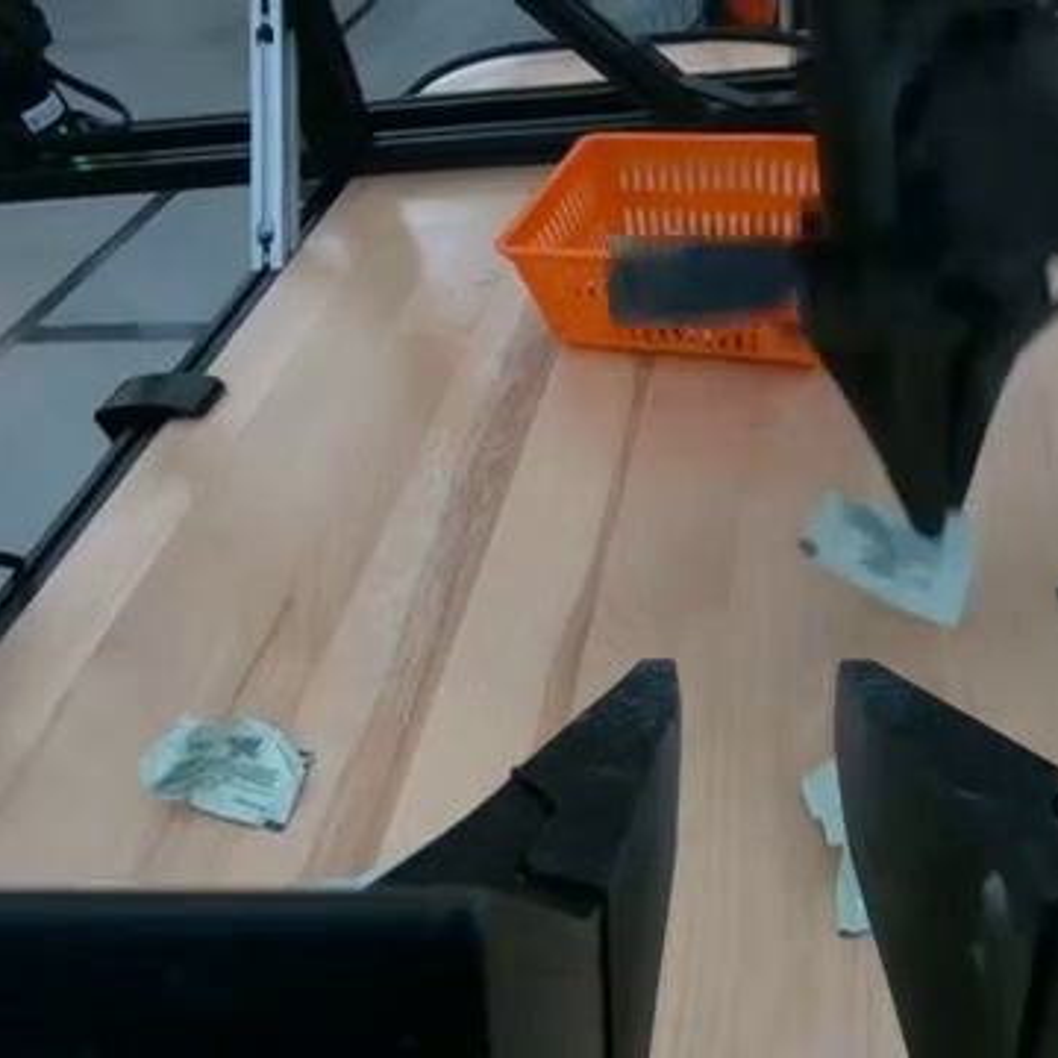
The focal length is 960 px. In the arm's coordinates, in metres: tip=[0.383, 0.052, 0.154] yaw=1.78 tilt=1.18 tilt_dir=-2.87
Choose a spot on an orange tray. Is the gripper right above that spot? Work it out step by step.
Orange tray: at (650, 186)
Spot straight below the gripper: below the image
Gap right in the image ≈ -0.034 m
Gap up in the image ≈ 0.399 m
Image right, in the arm's axes = (cos(yaw), sin(yaw)) = (cos(1.78), sin(1.78)) = (-0.208, 0.978)
Image up, in the arm's axes = (-sin(yaw), cos(yaw)) = (-0.978, -0.208)
Move = gap right × image right + gap up × image up = -0.034 × (-0.208, 0.978) + 0.399 × (-0.978, -0.208) = (-0.383, -0.116) m
Goal = tip + move = (0.383, 0.052) + (-0.383, -0.116) = (0.000, -0.064) m
Length of the move = √((-0.383)² + (-0.116)²) = 0.400 m
Lined up (within 0.02 m)? 0.400 ≥ 0.02, so no
